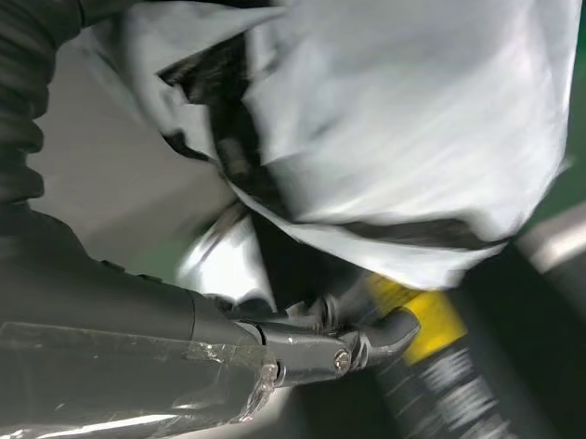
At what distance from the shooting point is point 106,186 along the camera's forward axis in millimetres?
318

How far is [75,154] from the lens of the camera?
294 millimetres

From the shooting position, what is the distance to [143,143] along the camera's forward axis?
0.301 metres

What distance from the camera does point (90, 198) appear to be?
0.321 m

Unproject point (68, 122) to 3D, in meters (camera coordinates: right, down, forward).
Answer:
(-0.151, -0.065, 0.278)

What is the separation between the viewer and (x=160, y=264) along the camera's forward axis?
38.7 centimetres

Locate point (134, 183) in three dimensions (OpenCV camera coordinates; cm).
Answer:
(-12.5, -2.9, 32.2)

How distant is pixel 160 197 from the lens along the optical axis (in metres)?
0.336

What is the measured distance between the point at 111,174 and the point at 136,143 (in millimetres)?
34

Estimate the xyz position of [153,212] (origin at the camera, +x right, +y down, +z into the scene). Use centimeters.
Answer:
(-11.7, -0.6, 34.6)

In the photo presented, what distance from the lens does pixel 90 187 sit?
314 mm

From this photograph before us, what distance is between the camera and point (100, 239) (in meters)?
0.351

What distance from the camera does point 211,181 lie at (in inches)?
13.43
